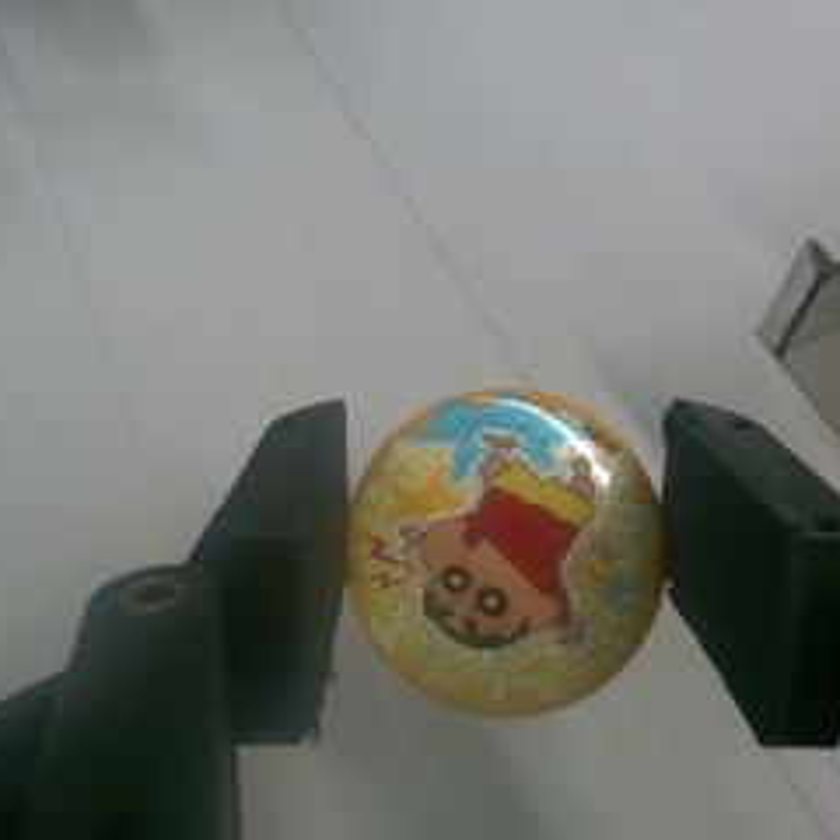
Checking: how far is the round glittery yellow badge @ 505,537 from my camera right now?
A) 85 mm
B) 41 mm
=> A) 85 mm
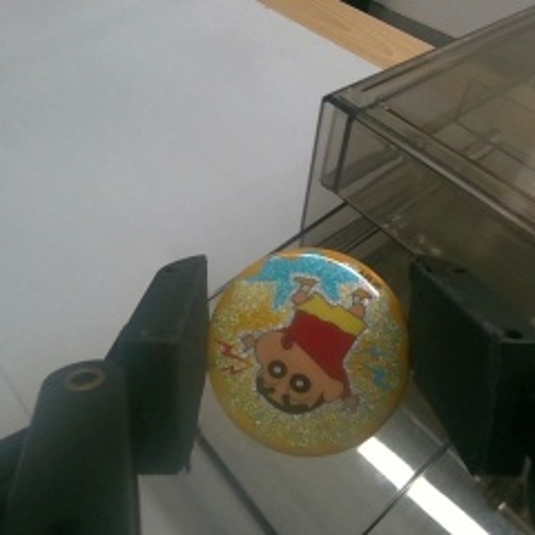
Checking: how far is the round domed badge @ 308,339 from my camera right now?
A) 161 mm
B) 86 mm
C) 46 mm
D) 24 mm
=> B) 86 mm
